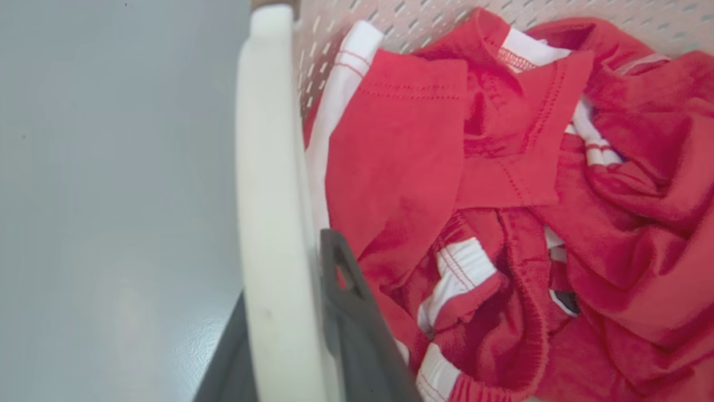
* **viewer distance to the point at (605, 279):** 0.190 meters
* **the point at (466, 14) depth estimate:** 0.177 meters
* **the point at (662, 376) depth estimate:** 0.181 meters
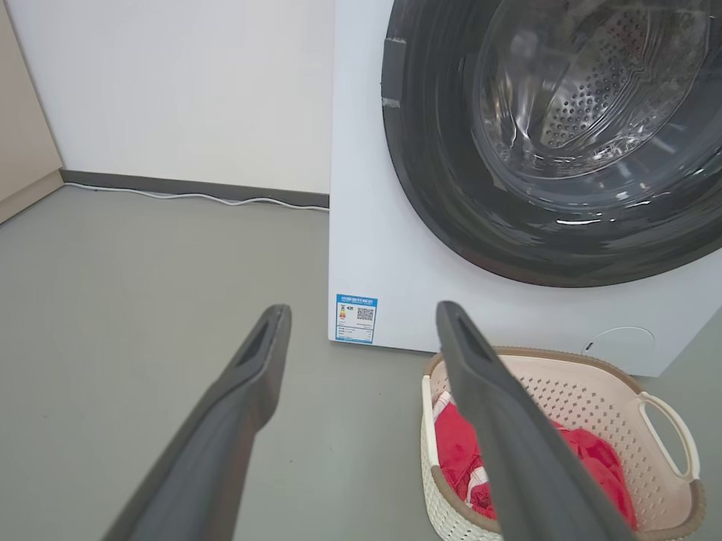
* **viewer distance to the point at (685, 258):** 0.438 meters
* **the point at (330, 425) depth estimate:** 0.536 meters
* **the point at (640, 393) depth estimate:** 0.436 meters
